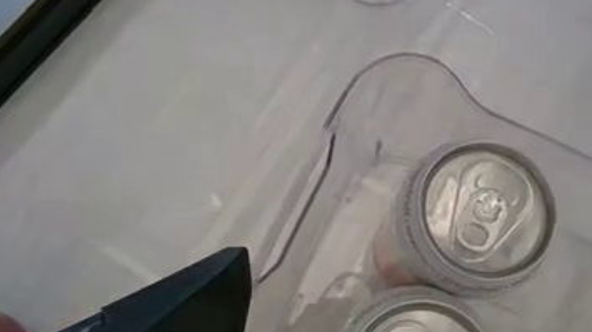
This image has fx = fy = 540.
**Question:** Distance from camera to the spot at pixel (511, 75) minus distance to the spot at pixel (139, 299): what is it?
(a) 10.2 in
(b) 22.3 in
(c) 106.2 in
(d) 48.6 in
**Answer:** a

**Question:** Estimate the real-world distance between the spot at pixel (319, 112) and the spot at pixel (289, 252).
(a) 3.5 in
(b) 2.5 in
**Answer:** a

**Question:** How far from the camera would you say the spot at pixel (382, 257) is?
(a) 12.3 in
(b) 2.4 in
(c) 4.1 in
(d) 7.1 in
**Answer:** a

**Question:** Let me check the distance from the spot at pixel (511, 75) to the spot at pixel (47, 261).
(a) 39.1 in
(b) 26.4 in
(c) 12.0 in
(d) 17.8 in
**Answer:** c

**Question:** At what distance from the camera does the spot at pixel (47, 261) appear?
(a) 23.1 in
(b) 41.1 in
(c) 73.4 in
(d) 12.9 in
**Answer:** d

